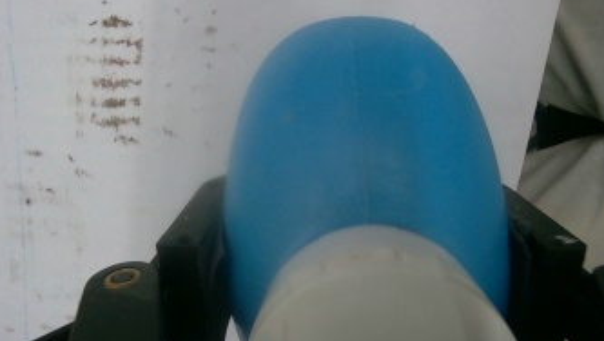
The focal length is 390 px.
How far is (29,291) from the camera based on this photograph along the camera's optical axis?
0.853 ft

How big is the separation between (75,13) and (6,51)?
49 millimetres

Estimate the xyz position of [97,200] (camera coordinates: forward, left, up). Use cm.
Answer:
(24.4, 12.6, -1.9)

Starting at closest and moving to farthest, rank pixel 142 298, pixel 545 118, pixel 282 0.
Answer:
1. pixel 142 298
2. pixel 282 0
3. pixel 545 118

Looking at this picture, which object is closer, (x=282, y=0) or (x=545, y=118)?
(x=282, y=0)

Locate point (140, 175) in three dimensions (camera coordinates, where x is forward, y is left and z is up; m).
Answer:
(0.239, 0.097, -0.003)

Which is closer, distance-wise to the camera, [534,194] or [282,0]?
[282,0]

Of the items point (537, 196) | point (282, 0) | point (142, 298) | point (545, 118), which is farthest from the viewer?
point (545, 118)

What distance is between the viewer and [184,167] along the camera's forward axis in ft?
0.773

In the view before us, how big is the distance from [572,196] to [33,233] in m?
0.435

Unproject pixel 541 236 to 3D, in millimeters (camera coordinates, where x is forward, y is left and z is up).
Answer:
(76, -48, -13)

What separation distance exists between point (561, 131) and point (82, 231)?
48.6 cm

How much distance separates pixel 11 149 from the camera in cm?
24.3

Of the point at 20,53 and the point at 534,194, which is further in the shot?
the point at 534,194

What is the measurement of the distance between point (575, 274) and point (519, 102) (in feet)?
0.549

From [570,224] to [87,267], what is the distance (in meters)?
0.393

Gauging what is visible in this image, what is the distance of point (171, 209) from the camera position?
0.241 metres

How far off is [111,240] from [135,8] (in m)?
0.140

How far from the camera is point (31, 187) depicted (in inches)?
9.69

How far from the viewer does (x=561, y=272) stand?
0.073 m

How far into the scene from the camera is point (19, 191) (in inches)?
9.74

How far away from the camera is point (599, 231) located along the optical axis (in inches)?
13.54

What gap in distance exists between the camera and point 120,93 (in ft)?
0.756
